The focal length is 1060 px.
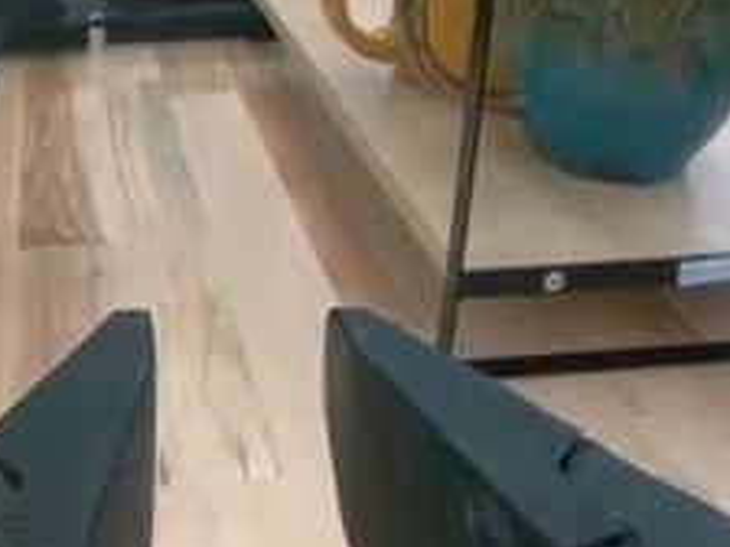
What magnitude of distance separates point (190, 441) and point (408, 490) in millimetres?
287

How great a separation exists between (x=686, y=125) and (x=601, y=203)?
0.146ft

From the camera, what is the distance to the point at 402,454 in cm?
8.6

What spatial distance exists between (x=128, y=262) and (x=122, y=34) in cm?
32.2

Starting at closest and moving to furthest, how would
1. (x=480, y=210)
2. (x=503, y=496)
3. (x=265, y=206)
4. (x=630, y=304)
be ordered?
(x=503, y=496), (x=480, y=210), (x=630, y=304), (x=265, y=206)

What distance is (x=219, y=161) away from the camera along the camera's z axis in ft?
1.844

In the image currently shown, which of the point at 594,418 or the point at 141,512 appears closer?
the point at 141,512

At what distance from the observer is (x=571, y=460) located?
3.04 inches

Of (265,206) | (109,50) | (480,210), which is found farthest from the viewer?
(109,50)

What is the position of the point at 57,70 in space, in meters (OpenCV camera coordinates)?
(-0.202, -0.134, 0.670)

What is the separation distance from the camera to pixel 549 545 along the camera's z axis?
66 millimetres

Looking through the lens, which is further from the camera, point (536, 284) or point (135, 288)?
point (135, 288)

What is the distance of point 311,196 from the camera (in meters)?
0.531

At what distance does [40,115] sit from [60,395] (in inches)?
21.84

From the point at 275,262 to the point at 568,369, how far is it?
0.427 feet

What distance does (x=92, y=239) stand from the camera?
47.6cm

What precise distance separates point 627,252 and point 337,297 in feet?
0.373

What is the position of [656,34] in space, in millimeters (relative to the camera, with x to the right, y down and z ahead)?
(105, -89, 414)

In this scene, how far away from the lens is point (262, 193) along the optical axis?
1.740 ft

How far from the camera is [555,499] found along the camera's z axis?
0.071 m

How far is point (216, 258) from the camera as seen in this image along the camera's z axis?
471 millimetres

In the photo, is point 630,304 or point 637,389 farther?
point 630,304

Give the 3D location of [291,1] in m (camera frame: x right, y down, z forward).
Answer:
(-0.047, -0.172, 0.665)
